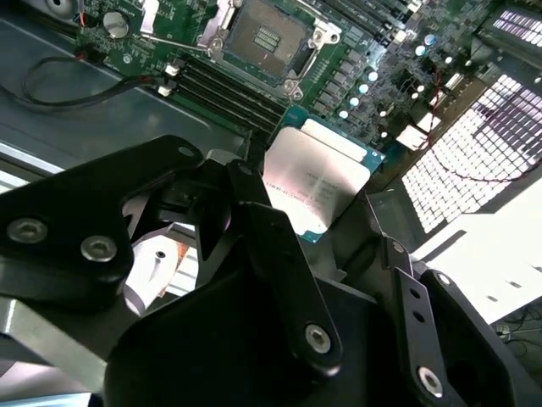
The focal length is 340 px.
### the depth at the surface at x=304, y=226? A rough figure will do.
It's roughly 15 cm from the lens.

### Taking depth into account, what's the distance between the surface at x=308, y=142 and the surface at x=383, y=303? A rough figure will do.
My estimate is 7 cm.

### Find the distance between the surface at x=113, y=43 and the camera. A rough figure will do.
28 cm, roughly.

### Estimate the camera's range to the surface at x=509, y=275. A rough figure will do.
It's 48 cm away.

### What's the camera's distance to the surface at x=332, y=207? A rough figure will do.
Estimated at 15 cm.

